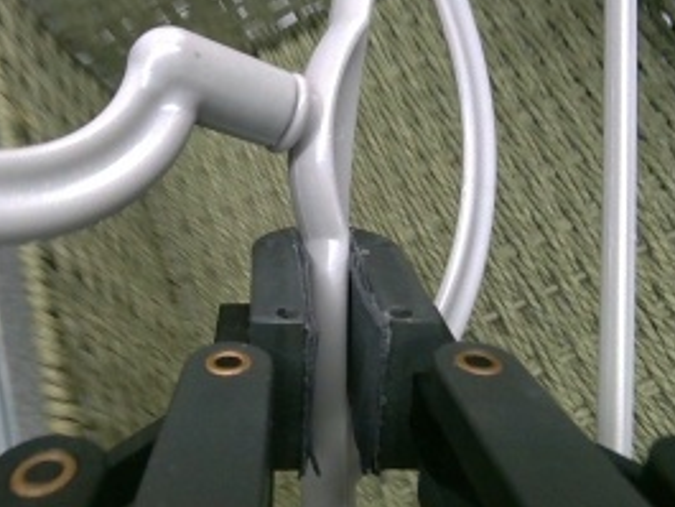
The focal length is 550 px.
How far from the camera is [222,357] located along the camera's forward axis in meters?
0.072

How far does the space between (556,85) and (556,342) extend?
0.384 ft

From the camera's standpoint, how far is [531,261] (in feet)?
0.784

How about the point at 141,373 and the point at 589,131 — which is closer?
the point at 141,373

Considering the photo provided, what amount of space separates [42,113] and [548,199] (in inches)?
8.15

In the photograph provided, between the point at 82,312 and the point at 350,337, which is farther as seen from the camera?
the point at 82,312

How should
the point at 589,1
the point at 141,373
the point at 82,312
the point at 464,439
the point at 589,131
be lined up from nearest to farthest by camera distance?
1. the point at 464,439
2. the point at 82,312
3. the point at 141,373
4. the point at 589,131
5. the point at 589,1

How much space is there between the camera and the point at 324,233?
0.099 metres

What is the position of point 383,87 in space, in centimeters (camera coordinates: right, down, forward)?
(2.2, -8.2, 27.6)

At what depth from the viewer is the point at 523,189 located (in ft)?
0.817

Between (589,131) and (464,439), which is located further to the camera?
(589,131)

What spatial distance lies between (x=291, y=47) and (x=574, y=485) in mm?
277

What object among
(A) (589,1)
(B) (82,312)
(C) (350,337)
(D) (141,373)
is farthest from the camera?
(A) (589,1)

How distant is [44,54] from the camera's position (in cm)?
21.8

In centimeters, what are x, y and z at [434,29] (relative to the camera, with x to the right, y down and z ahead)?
(4.7, -11.2, 28.3)

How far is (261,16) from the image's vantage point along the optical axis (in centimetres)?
28.4

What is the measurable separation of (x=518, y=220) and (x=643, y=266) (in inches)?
1.91

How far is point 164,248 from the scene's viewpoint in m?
0.265

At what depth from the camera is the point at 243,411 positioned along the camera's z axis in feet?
0.204

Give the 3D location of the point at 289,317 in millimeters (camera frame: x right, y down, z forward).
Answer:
(-7, 9, 81)

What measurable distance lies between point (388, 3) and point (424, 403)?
0.861 feet

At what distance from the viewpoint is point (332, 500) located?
92 mm

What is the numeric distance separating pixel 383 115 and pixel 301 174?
0.184 metres
